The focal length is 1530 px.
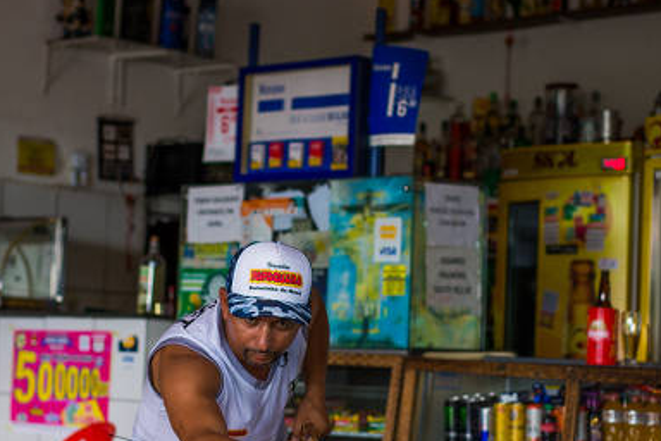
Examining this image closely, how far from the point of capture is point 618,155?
7654mm

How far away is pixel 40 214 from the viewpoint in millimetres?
8207

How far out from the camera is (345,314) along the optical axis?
6102 mm

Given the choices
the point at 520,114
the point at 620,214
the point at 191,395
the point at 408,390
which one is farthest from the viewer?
the point at 520,114

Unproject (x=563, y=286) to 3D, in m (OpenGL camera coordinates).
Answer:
(1.21, -0.34, -7.91)

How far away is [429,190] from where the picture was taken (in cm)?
604

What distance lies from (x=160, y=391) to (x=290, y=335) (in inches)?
14.2

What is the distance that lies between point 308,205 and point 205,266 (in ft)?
1.95

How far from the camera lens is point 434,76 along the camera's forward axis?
9.74m

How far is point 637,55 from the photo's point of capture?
881 centimetres

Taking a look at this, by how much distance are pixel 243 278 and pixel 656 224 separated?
414cm

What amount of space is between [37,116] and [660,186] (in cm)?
334

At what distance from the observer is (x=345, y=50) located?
994 centimetres

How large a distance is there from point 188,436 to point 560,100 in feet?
17.6

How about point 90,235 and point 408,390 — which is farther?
point 90,235

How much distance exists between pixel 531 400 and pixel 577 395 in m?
0.30

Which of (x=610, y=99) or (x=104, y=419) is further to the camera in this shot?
(x=610, y=99)

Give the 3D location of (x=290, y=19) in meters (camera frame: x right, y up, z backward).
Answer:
(-0.25, 1.25, -9.59)

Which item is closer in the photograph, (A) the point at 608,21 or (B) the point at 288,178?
(B) the point at 288,178

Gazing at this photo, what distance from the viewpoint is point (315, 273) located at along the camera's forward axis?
6.30 m

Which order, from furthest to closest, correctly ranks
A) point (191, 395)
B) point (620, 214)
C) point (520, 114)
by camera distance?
1. point (520, 114)
2. point (620, 214)
3. point (191, 395)

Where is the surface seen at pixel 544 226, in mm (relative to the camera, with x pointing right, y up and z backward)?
(1126, -32, -8016)

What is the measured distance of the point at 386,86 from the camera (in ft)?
20.3
